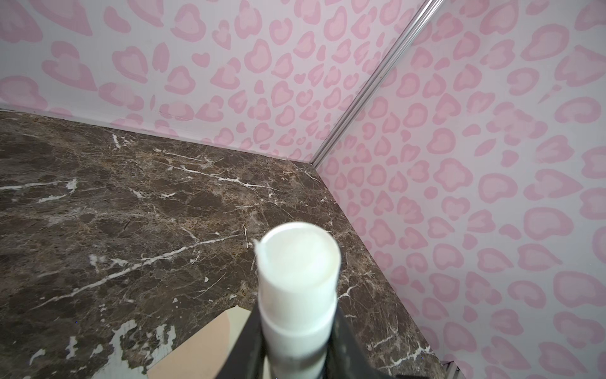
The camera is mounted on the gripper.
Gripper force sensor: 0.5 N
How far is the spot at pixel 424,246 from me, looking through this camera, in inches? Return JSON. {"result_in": 24.8}
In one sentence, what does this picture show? A close, out-of-focus white object with a rounded tip is seen in front of a dark marbled surface and pink heart-patterned walls.
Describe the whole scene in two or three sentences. A blurry white cylindrical object with a narrower tip stands upright close to the camera, with dark gripper parts around its base. Behind it is a dark brown marble-patterned surface with pale veins, with a beige item partly visible at the bottom. The walls around the surface are covered in a pink heart pattern.
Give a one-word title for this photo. Hearts
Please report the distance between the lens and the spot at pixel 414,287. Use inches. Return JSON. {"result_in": 25.3}
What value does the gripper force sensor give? 0.5 N
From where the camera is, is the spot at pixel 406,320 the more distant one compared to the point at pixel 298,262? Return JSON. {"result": true}
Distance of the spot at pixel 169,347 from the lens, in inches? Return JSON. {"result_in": 10.8}
